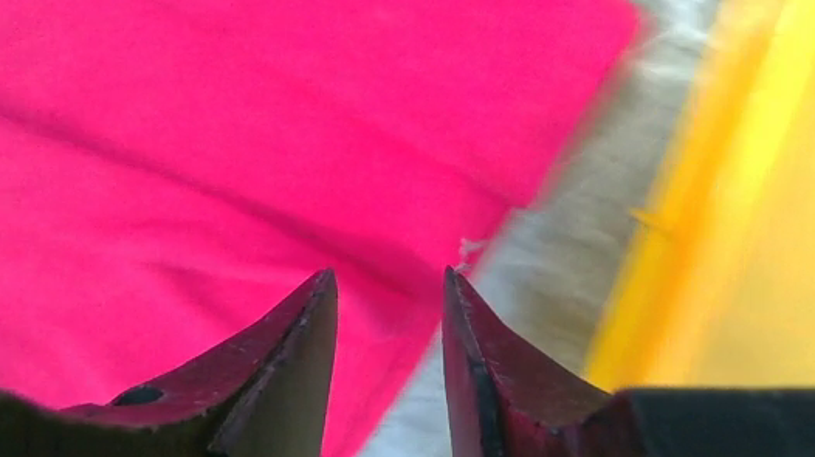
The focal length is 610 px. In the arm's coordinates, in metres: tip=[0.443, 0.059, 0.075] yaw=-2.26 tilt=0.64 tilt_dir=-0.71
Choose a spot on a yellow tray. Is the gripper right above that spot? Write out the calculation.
Yellow tray: pixel (756, 279)
Going straight down, the gripper lands at: (392, 225)
Offset right in the image ≈ 0.127 m
Offset up in the image ≈ -0.021 m
Image right, in the arm's axes = (cos(yaw), sin(yaw)) = (cos(-2.26), sin(-2.26)) = (-0.636, -0.772)
Image up, in the arm's axes = (-sin(yaw), cos(yaw)) = (0.772, -0.636)
Move = offset right · image right + offset up · image up = 0.127 · (-0.636, -0.772) + (-0.021) · (0.772, -0.636) = (-0.097, -0.085) m
Target = tip + move = (0.443, 0.059) + (-0.097, -0.085) = (0.346, -0.026) m
Length of the move = √((-0.097)² + (-0.085)²) = 0.129 m
Lined up (within 0.02 m)? 0.129 ≥ 0.02, so no
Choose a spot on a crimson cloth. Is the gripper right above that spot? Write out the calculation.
Crimson cloth: pixel (208, 73)
Going straight down, the gripper lands at: (392, 225)
Offset right in the image ≈ -0.057 m
Offset up in the image ≈ 0.050 m
Image right, in the arm's axes = (cos(yaw), sin(yaw)) = (cos(-2.26), sin(-2.26)) = (-0.636, -0.772)
Image up, in the arm's axes = (-sin(yaw), cos(yaw)) = (0.772, -0.636)
Move = offset right · image right + offset up · image up = -0.057 · (-0.636, -0.772) + 0.050 · (0.772, -0.636) = (0.075, 0.012) m
Target = tip + move = (0.443, 0.059) + (0.075, 0.012) = (0.518, 0.071) m
Length of the move = √(0.075² + 0.012²) = 0.076 m
Lined up (within 0.02 m)? 0.076 ≥ 0.02, so no
